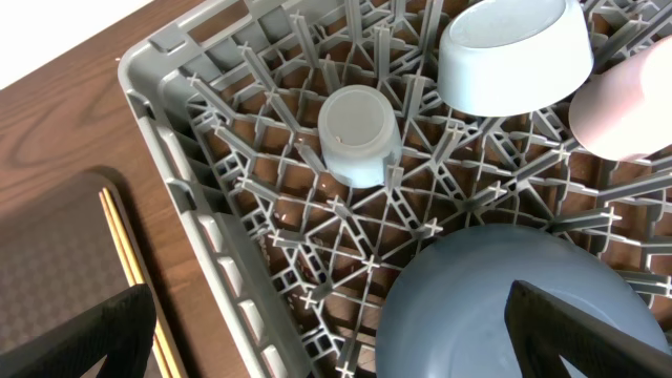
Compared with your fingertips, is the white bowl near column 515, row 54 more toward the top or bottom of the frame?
top
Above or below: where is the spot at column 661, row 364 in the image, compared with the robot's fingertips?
below
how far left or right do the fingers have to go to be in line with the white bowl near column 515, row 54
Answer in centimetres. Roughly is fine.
right: 12
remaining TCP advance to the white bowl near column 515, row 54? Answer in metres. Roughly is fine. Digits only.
0.18
